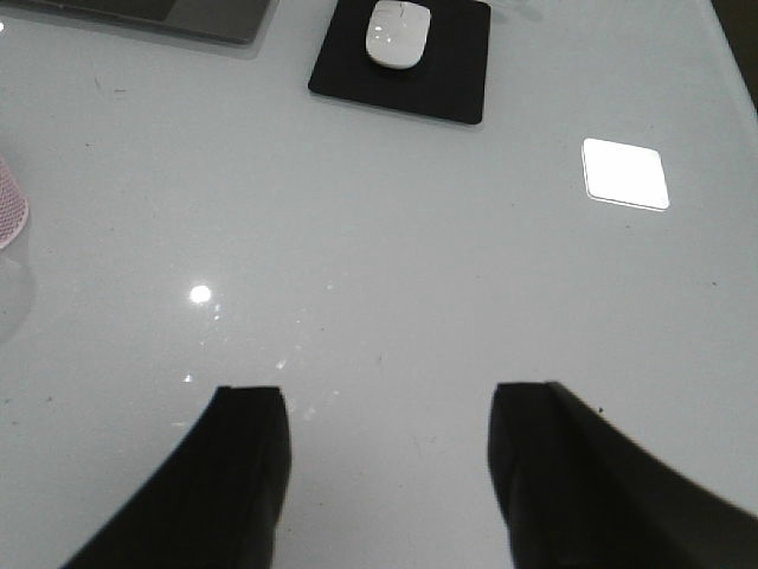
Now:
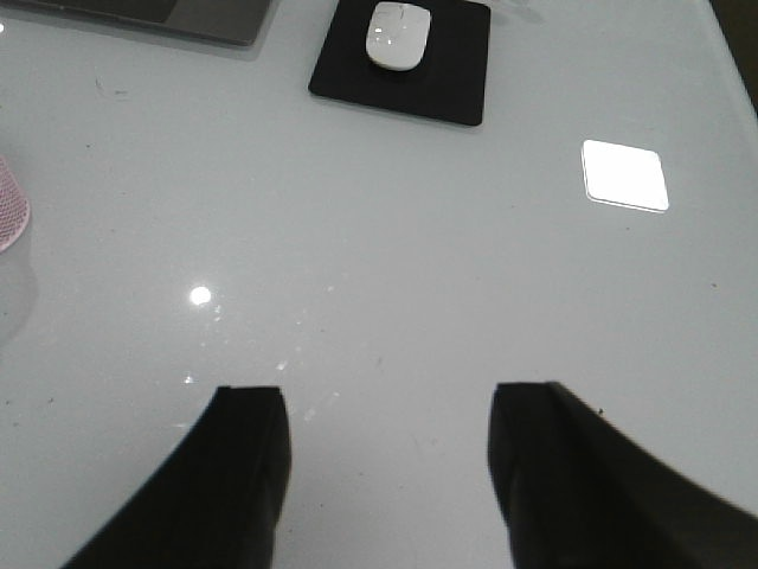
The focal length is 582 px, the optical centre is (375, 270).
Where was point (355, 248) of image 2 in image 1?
[355, 247]
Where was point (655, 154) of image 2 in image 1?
[655, 153]
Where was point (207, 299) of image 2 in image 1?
[207, 297]
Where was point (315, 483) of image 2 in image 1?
[315, 482]
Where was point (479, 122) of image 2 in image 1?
[479, 121]
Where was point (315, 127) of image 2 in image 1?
[315, 125]
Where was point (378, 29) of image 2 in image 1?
[378, 27]
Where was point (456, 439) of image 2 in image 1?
[456, 438]
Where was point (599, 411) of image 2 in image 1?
[599, 411]
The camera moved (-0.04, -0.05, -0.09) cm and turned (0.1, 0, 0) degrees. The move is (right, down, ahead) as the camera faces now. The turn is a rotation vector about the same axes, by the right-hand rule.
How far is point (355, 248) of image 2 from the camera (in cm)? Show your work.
Match in image 1: (355, 247)
Lens distortion: small
Without the rotation = (355, 247) rotated by (-0.1, 0, 0) degrees = (355, 248)
Parallax in x = 355 - 355 = 0 px, too small to triangulate
Depth ≈ 44.3 cm
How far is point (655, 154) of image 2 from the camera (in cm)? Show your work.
Match in image 1: (655, 153)
Lens distortion: small
Without the rotation = (655, 153) rotated by (-0.1, 0, 0) degrees = (655, 154)
Parallax in x = 655 - 655 = 0 px, too small to triangulate
Depth ≈ 55.0 cm
